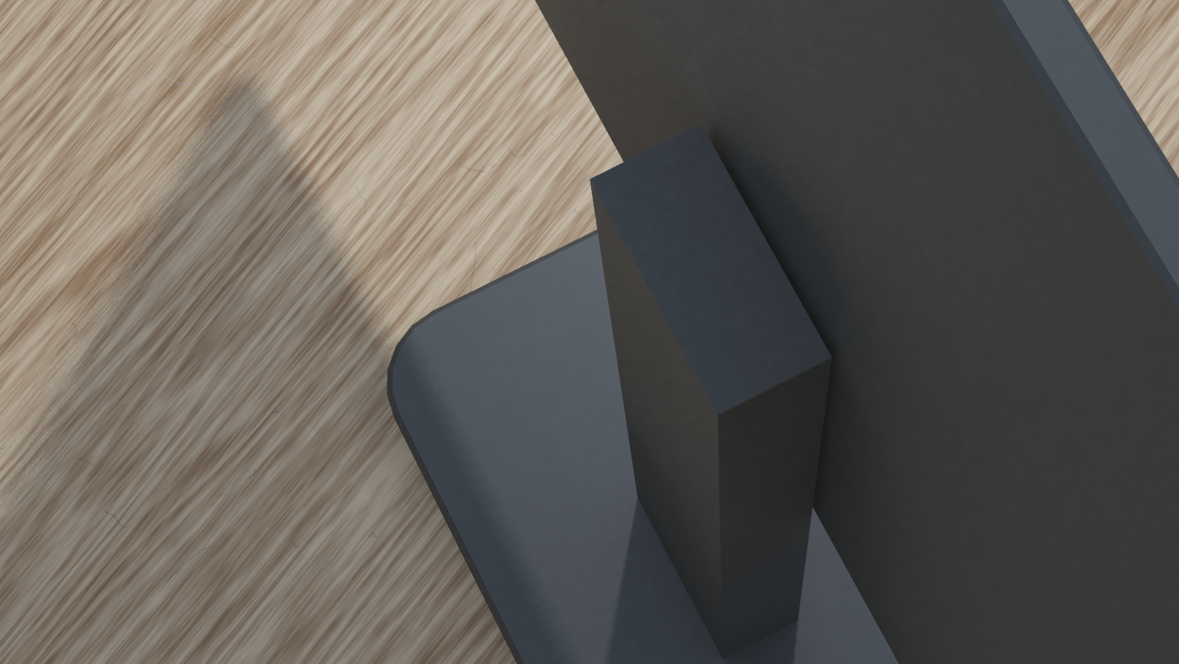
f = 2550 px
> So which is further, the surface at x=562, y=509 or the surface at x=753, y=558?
surface at x=562, y=509
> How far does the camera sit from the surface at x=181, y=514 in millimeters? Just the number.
783
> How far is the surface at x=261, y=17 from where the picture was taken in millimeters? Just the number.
831
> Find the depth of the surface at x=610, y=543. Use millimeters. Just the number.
763
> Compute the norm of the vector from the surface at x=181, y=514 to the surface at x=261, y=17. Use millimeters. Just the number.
166
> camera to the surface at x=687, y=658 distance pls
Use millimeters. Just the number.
751
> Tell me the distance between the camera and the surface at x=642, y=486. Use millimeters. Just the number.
730
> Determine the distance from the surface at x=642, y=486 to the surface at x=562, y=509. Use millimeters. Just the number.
44
